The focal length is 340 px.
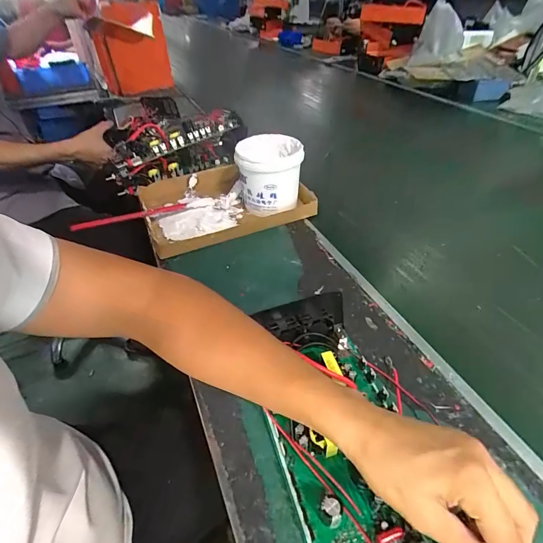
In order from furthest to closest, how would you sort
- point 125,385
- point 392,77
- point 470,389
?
point 392,77, point 125,385, point 470,389

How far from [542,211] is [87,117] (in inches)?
64.43

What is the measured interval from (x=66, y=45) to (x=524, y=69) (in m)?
1.784

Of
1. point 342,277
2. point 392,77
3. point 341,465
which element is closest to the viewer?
point 341,465

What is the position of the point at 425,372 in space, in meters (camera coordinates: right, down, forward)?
(0.182, 0.120, 0.406)

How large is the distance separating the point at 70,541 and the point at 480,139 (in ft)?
5.025

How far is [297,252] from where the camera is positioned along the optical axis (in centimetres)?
58.5

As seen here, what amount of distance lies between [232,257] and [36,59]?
4.993 feet

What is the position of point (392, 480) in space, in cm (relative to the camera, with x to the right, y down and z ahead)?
(8.2, 14.3, 23.4)

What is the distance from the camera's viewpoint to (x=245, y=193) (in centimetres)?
66.3

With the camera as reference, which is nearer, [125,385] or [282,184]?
[282,184]

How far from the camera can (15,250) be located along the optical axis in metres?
0.249

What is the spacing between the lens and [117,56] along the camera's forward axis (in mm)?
1321

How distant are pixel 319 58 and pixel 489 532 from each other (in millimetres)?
1976

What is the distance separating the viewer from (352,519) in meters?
0.294

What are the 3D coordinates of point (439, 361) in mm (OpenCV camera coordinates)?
(205, 109, 417)

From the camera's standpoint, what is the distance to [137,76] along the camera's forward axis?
4.475ft

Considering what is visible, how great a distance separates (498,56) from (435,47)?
0.258 metres

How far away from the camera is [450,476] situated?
0.219 metres

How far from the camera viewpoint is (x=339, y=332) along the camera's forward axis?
426mm

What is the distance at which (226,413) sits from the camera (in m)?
0.380

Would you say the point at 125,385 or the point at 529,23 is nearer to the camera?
the point at 125,385

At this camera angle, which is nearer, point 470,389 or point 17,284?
point 17,284
